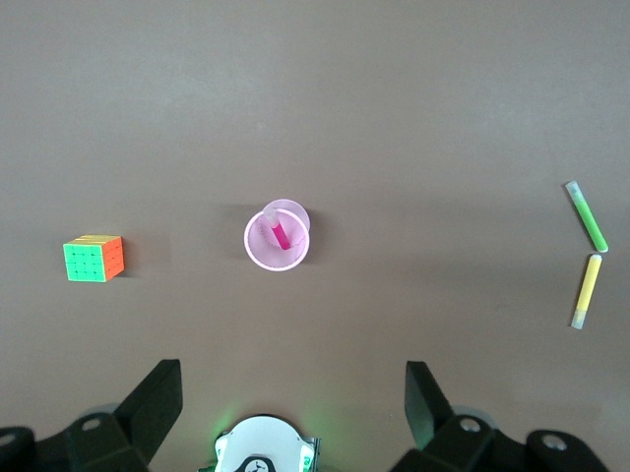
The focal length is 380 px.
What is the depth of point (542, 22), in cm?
53.8
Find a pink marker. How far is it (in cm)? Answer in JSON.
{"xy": [270, 213], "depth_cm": 50.9}
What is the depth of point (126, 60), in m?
0.568
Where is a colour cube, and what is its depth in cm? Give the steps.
Pixel: (94, 255)
Opposite edges: (94, 235), (94, 281)
Span in pixels = 281 - 235 = 46 px
Physical span ~ 7.6 cm
Distance = focal length * physical span / span in pixels = 380 * 7.6 / 46 = 62.8 cm
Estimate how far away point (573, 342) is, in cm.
66.4
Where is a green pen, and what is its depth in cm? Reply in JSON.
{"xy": [578, 199], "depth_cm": 59.5}
